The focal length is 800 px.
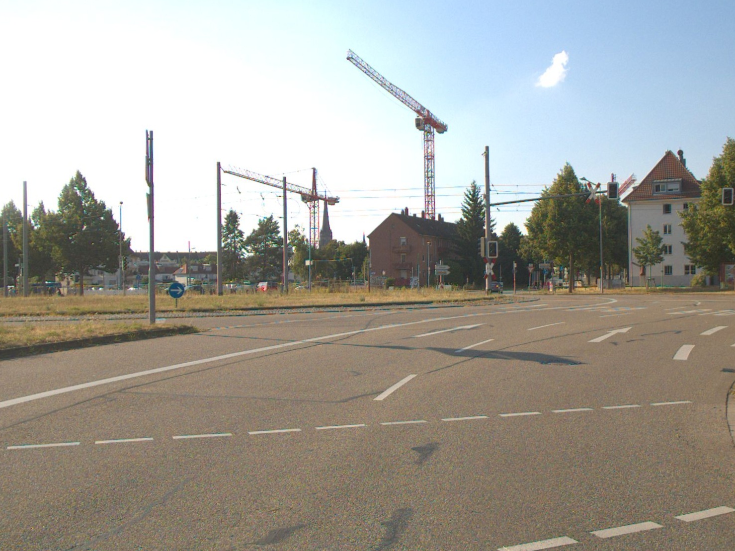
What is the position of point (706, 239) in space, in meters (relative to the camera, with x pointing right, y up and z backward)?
(27.38, 2.75, -63.34)

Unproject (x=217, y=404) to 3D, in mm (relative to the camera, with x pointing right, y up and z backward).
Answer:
(-1797, -1479, -9765)

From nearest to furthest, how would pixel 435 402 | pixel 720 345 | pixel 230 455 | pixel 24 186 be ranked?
pixel 230 455
pixel 435 402
pixel 720 345
pixel 24 186

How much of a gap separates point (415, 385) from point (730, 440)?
15.5ft

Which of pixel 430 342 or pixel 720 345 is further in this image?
pixel 430 342

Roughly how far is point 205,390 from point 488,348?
7562mm

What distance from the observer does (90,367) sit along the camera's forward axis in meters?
13.8

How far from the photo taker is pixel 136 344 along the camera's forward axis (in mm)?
18213

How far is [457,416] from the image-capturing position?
8.86 metres

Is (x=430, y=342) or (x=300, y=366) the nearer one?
(x=300, y=366)

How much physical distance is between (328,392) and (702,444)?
4.94m

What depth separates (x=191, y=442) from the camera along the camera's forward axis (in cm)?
740

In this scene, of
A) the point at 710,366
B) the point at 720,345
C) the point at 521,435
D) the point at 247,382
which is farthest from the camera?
the point at 720,345

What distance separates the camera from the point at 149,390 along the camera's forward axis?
11.0 m

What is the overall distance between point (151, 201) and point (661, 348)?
44.0ft

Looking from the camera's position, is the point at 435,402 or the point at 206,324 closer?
the point at 435,402

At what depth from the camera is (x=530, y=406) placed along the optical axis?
31.1ft

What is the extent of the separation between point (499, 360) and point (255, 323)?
12158 mm

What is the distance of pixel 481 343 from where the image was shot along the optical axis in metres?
18.0

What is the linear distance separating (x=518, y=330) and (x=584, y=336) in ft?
7.36

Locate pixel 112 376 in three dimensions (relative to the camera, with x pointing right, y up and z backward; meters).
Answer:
(-3.92, -1.48, -12.60)

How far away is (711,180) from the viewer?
60538 millimetres

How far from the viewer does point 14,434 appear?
314 inches
